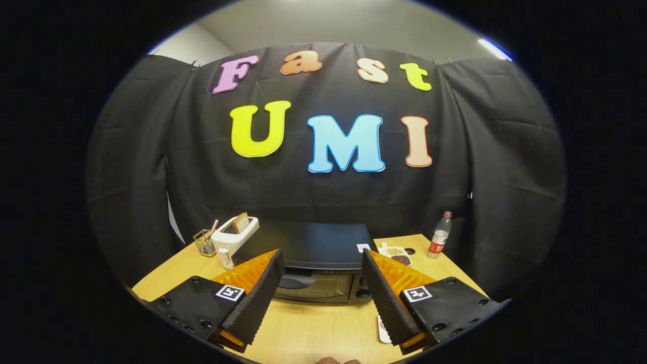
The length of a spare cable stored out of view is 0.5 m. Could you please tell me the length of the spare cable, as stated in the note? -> The spare cable is stated to be 0.5 m long.
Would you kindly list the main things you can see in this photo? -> In view are colorful letters, a black curtain, a wooden table, a black oven-like appliance, a white toaster, a bottle, and the gripper's two jaws.
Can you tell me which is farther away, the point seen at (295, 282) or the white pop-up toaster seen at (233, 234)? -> The white pop-up toaster.
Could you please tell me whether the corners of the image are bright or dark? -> The corners of the image are dark, as the view is enclosed in a rounded fisheye frame.
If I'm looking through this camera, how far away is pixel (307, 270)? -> ~260 mm.
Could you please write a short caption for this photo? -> A gripper reaches over a wooden table in front of a black curtain decorated with colorful letters.
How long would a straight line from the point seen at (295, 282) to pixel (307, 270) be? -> ~39 mm.
